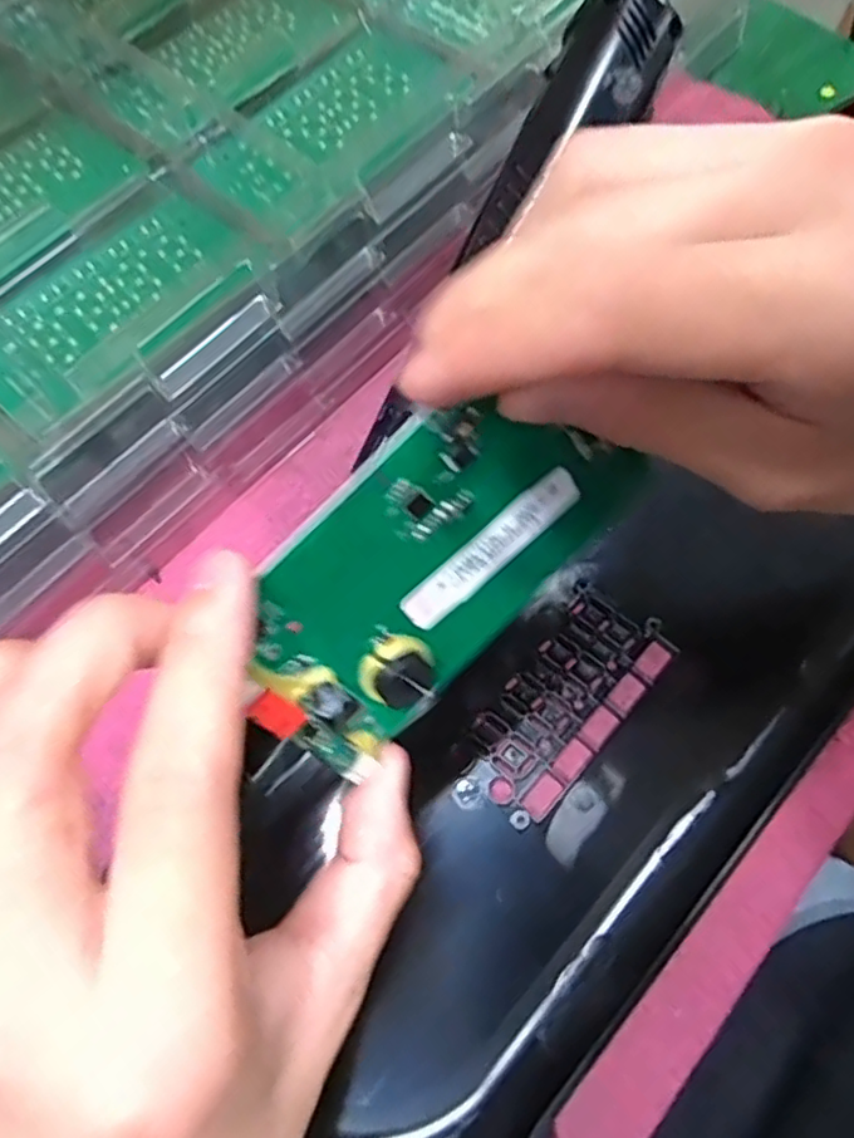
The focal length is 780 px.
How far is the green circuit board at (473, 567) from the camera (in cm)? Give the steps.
Edges: (576, 431), (280, 734)
Real size ≈ 9.5 cm
Size in pixels = sqrt((576 - 280)^2 + (734 - 431)^2) = 424 px
Distance from the camera = focal length * real size / size in pixels = 780 * 9.5 / 424 = 17.5 cm
